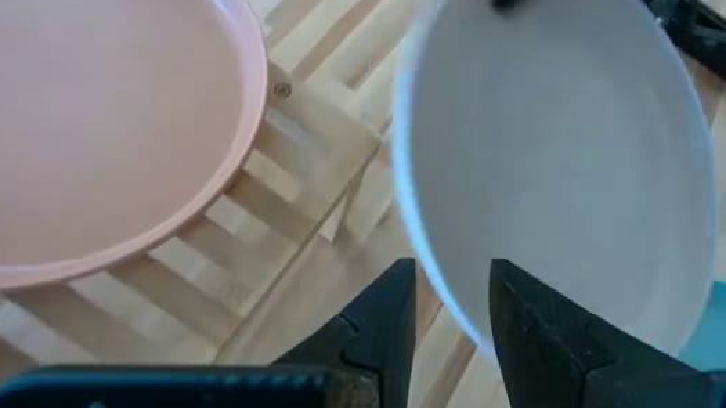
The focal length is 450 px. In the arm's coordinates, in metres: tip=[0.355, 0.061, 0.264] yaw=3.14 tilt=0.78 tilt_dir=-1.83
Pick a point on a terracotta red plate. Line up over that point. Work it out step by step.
Terracotta red plate: at (121, 61)
Where the gripper would land: (383, 331)
Offset right in the image ≈ -0.133 m
Offset up in the image ≈ 0.120 m
Image right, in the arm's axes = (cos(yaw), sin(yaw)) = (cos(3.14), sin(3.14)) = (-1.000, 0.002)
Image up, in the arm's axes = (-sin(yaw), cos(yaw)) = (-0.002, -1.000)
Move = offset right * image right + offset up * image up = -0.133 * (-1.000, 0.002) + 0.120 * (-0.002, -1.000) = (0.133, -0.120) m
Target = tip + move = (0.355, 0.061) + (0.133, -0.120) = (0.488, -0.059) m
Length of the move = sqrt(0.133^2 + (-0.120)^2) = 0.179 m
Lined up already (within 0.02 m)? 0.179 >= 0.02, so no
